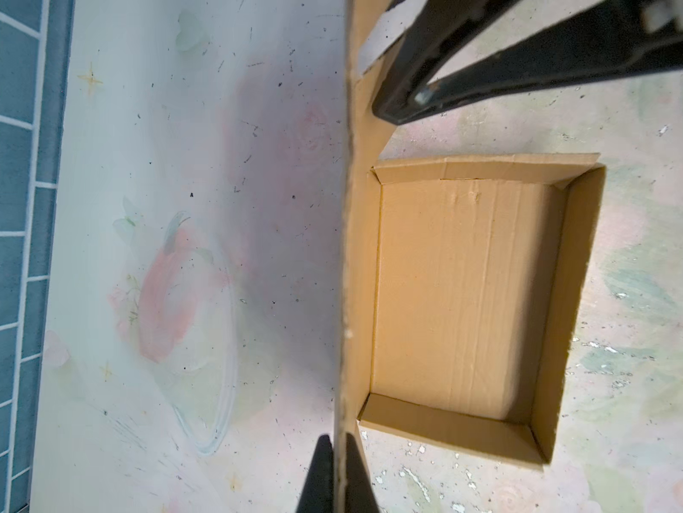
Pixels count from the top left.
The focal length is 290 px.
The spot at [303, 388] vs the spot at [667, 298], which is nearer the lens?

The spot at [667, 298].

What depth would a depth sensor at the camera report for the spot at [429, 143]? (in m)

0.252 meters.

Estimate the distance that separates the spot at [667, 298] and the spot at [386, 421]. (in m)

0.233 meters.

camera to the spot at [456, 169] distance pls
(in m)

0.230 meters.

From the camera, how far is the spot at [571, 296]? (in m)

0.215 meters.

